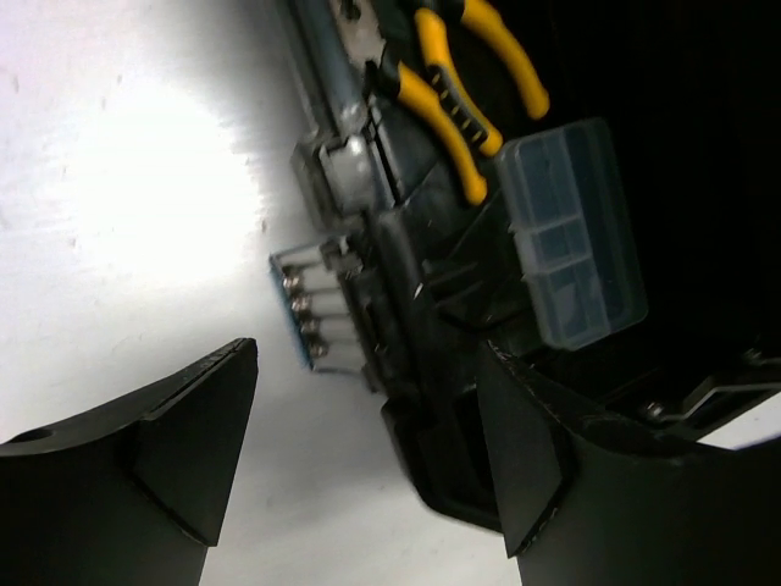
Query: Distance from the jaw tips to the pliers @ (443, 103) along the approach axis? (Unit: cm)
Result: roughly 15.6 cm
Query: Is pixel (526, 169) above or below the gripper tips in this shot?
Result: above
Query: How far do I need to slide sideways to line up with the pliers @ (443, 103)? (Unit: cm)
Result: 3.7 cm to the right
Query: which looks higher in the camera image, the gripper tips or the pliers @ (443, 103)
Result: the pliers @ (443, 103)
